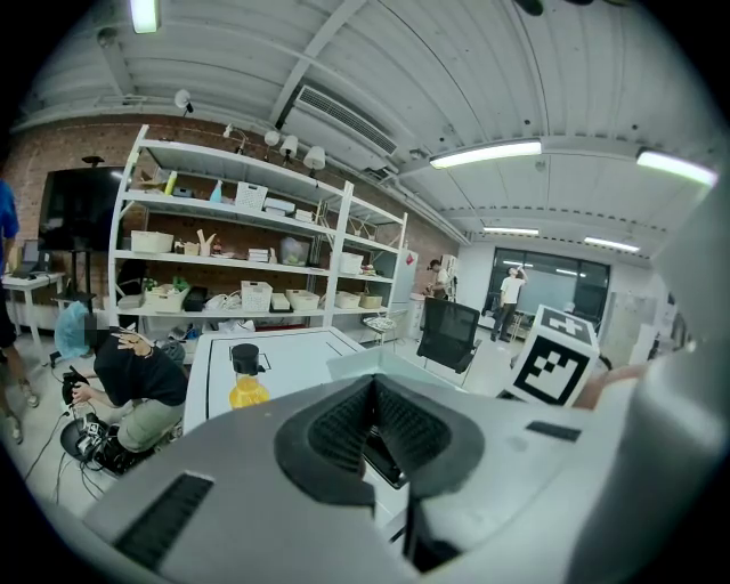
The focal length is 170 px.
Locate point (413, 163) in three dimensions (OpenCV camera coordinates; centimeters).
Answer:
(70.1, -192.3, 220.1)

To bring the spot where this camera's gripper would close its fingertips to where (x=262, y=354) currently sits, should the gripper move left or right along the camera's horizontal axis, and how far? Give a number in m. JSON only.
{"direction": "left", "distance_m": 0.357}

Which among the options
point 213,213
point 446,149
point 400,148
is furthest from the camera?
point 400,148

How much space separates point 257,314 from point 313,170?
146.7cm

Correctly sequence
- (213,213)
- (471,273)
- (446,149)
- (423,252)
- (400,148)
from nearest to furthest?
(213,213) < (446,149) < (400,148) < (423,252) < (471,273)

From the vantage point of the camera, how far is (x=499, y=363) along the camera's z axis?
8.093ft

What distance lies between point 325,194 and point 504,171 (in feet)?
8.422

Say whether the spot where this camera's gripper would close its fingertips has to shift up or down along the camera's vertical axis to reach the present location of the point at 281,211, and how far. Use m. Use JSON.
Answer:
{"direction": "up", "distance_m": 0.750}

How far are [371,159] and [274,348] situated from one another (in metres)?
2.429

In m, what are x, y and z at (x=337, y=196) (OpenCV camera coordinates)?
(-0.319, -1.014, 1.698)

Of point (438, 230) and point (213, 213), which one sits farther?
point (438, 230)

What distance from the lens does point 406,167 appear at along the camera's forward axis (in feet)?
7.538

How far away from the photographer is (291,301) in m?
1.716

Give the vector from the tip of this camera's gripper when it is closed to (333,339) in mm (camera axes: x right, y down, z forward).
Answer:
(-156, 162, 633)

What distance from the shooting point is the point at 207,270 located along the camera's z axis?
4.927 feet

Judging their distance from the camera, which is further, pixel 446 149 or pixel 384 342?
pixel 384 342

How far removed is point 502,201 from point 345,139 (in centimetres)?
303.4

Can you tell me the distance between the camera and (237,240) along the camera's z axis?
5.500 feet

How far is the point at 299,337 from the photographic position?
0.707 metres

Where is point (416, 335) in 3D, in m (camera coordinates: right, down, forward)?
(0.941, 0.845, 3.115)

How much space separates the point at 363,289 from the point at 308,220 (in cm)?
161.5

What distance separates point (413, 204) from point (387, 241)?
87.9 centimetres

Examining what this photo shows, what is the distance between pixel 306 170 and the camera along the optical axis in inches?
75.27

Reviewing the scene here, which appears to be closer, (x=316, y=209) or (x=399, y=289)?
(x=316, y=209)

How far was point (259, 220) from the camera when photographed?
1.433m

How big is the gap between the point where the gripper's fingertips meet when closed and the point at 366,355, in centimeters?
28.1

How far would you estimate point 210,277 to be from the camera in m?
1.540
